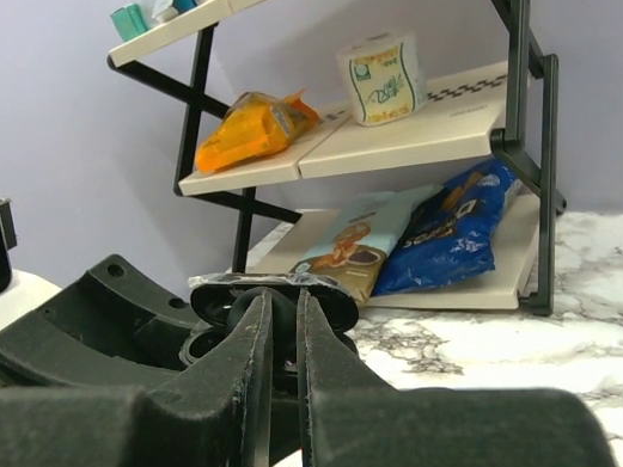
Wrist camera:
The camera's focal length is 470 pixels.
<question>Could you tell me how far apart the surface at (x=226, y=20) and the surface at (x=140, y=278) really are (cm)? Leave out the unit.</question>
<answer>76.5</answer>
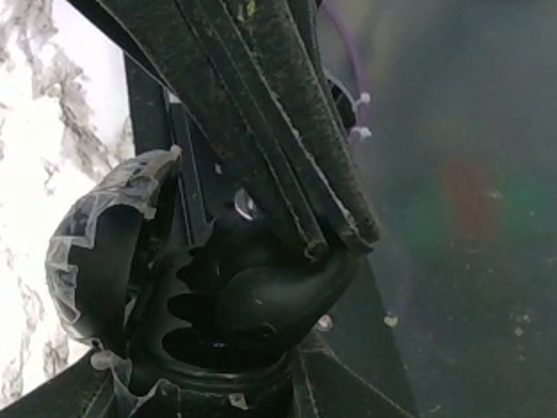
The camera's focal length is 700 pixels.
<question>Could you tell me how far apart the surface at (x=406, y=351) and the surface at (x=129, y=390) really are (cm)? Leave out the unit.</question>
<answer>39.0</answer>
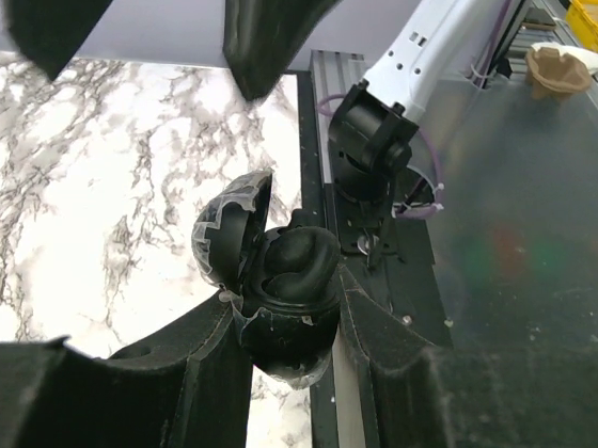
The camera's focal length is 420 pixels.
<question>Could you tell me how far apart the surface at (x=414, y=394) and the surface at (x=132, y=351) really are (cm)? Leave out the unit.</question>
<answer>5.7</answer>
